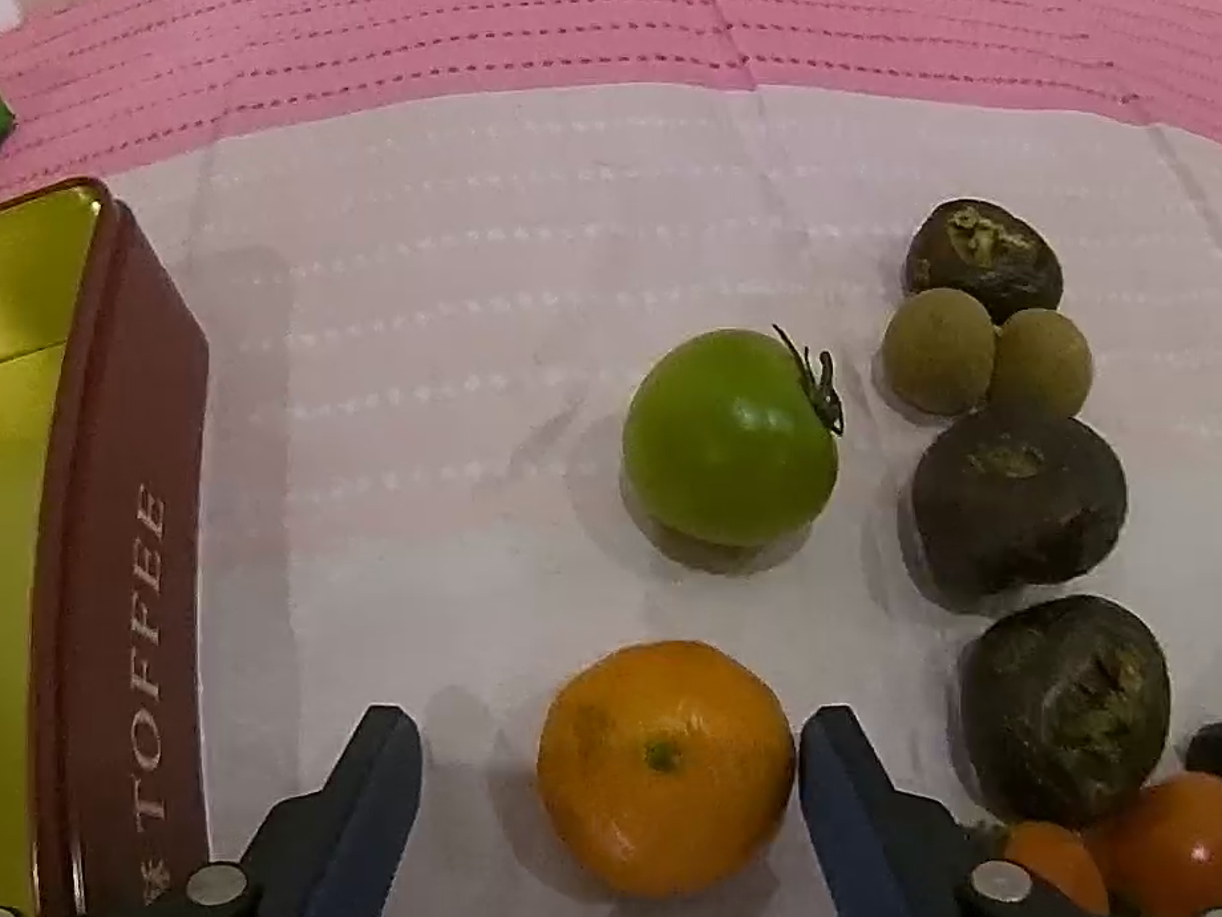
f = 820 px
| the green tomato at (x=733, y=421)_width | 3.5 cm |
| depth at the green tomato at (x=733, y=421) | 12.7 cm |
